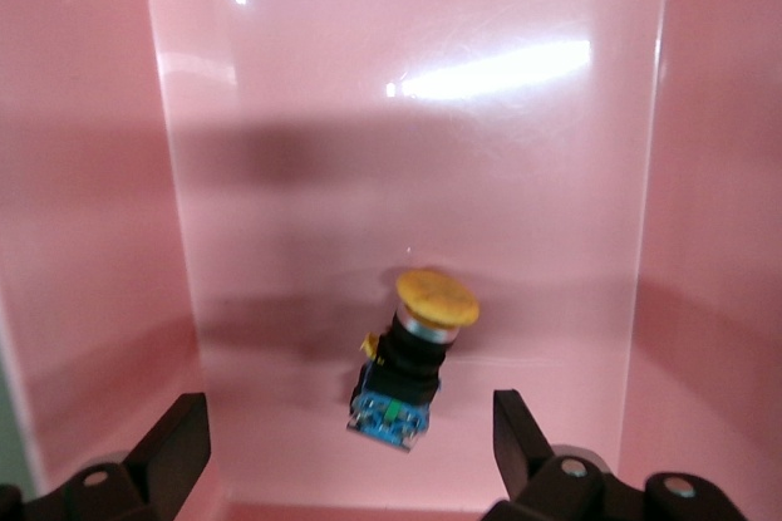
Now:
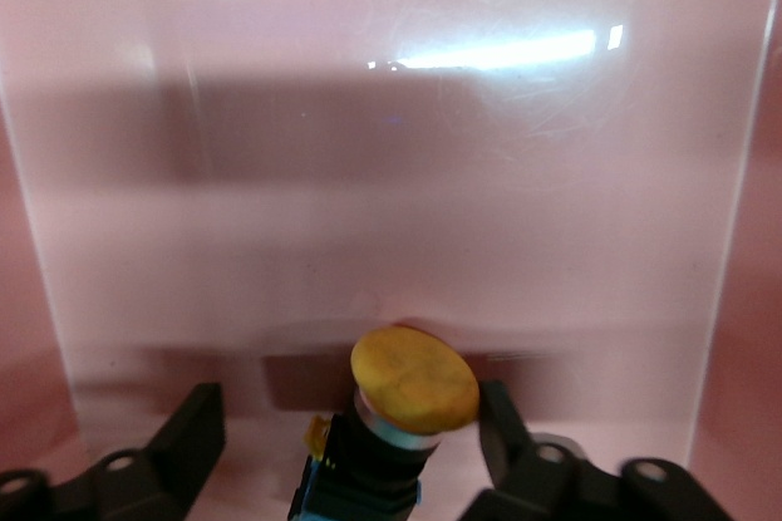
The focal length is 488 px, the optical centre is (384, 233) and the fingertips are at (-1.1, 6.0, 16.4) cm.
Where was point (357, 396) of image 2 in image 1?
[399, 310]
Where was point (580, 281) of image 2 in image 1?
[546, 238]
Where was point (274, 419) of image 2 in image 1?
[338, 341]
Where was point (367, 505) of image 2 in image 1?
[406, 384]
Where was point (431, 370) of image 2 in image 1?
[447, 292]
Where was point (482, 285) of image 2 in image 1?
[480, 242]
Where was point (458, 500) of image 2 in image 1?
[464, 399]
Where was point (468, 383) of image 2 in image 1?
[472, 301]
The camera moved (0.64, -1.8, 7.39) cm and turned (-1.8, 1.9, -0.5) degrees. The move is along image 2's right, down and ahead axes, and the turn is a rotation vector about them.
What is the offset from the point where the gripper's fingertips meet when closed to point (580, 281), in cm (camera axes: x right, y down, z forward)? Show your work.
In image 1: (546, 238)
Lens distortion: small
Without the rotation = (546, 238) rotated by (1.8, -1.9, 0.5) degrees = (528, 224)
Disparity in y = 224 - 281 = -57 px
Pixels from centre = 224 - 233 = -9 px
Depth = (focal length · move down - pixels from centre · move ahead) / disparity = (488 · (-1.8) - (-9) · 7.39) / (-57) = (-878.4 - (-66.51)) / (-57) = -811.89 / (-57) = 14.2 cm
Right of the camera = (x - centre x) · depth / focal length = (580 - 384) · 14.2 / 488 = 5.7 cm
Down from the camera = (y - centre y) · depth / focal length = (281 - 233) · 14.2 / 488 = 1.4 cm
Offset = (right, down, depth) - fingertips = (5.7, 1.4, 14.2) - (-1.1, 6.0, 16.4) = (6.8, -4.6, -2.2) cm
Between the fingers? no
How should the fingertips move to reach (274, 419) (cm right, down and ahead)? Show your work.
In image 1: (338, 341)
Lens distortion: small
Without the rotation = (338, 341) rotated by (1.8, -1.9, 0.5) degrees = (321, 325)
Disparity in y = 325 - 419 = -94 px
Pixels from centre = 325 - 233 = 92 px
Depth = (focal length · move down - pixels from centre · move ahead) / disparity = (488 · (-1.8) - 92 · 7.39) / (-94) = (-878.4 - 679.88) / (-94) = -1558.28 / (-94) = 16.6 cm
Right of the camera = (x - centre x) · depth / focal length = (274 - 384) · 16.6 / 488 = -3.7 cm
Down from the camera = (y - centre y) · depth / focal length = (419 - 233) · 16.6 / 488 = 6.3 cm
Offset = (right, down, depth) - fingertips = (-3.7, 6.3, 16.6) - (-1.1, 6.0, 16.4) = (-2.6, 0.3, 0.2) cm
Between the fingers? maybe
